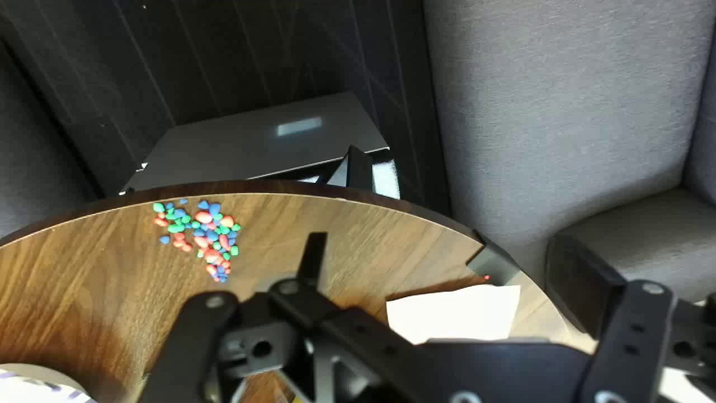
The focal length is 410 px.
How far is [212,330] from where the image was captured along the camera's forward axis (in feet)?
0.31

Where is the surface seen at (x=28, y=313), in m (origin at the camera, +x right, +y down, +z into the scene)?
(-0.246, 0.082, 0.303)

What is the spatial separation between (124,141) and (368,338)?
132.2 centimetres

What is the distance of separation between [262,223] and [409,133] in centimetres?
102.3

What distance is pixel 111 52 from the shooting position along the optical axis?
1.07m

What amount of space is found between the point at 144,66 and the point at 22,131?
32.2 centimetres

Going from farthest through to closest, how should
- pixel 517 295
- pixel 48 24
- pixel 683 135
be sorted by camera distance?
pixel 48 24, pixel 683 135, pixel 517 295

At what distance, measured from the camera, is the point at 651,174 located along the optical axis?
0.93 m

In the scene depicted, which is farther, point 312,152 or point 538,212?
point 538,212

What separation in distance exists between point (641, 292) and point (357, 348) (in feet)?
0.28

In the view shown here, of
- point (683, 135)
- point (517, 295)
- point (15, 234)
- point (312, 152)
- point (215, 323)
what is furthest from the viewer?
point (683, 135)

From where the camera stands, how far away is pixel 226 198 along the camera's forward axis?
0.928ft

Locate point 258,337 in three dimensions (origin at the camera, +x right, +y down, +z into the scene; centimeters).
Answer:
(-2.8, 3.6, 11.1)

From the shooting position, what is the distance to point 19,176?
95.2cm

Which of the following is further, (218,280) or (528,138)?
(528,138)

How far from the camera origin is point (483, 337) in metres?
0.41

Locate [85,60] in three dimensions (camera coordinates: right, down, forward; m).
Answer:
(-0.718, -0.372, 1.070)

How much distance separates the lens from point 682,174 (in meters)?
0.95

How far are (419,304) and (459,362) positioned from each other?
295mm

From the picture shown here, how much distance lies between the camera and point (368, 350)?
84mm

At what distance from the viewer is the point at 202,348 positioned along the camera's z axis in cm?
9.0

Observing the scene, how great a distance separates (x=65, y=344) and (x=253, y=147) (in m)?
0.59

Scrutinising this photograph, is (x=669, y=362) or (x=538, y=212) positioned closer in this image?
(x=669, y=362)
